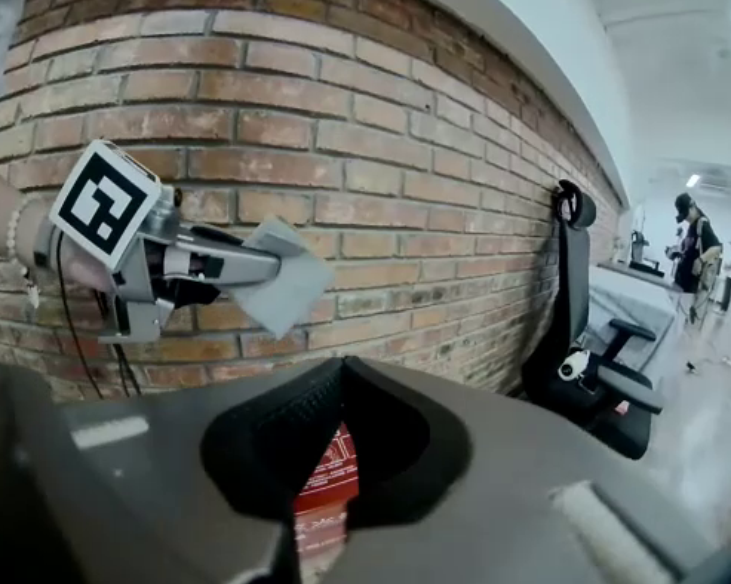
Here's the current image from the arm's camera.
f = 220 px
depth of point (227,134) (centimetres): 23
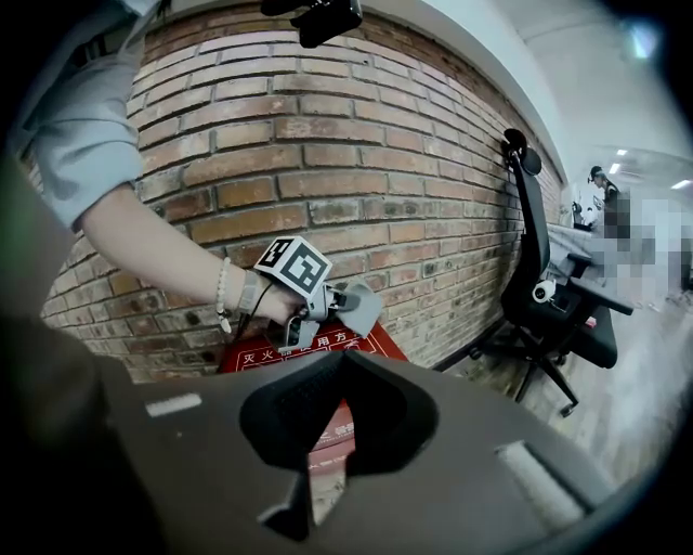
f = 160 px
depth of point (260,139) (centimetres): 24
